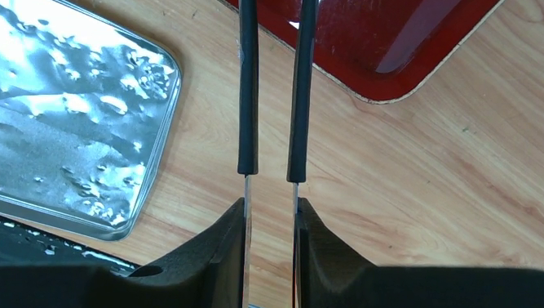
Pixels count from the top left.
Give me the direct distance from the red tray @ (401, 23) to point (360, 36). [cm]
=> ~2.7cm
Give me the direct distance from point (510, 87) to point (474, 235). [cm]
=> ~15.6cm
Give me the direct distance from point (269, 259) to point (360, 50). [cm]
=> ~21.6cm
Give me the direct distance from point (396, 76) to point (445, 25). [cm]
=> ~4.2cm
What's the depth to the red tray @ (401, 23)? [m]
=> ~0.220m
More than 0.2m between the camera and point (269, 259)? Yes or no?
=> yes
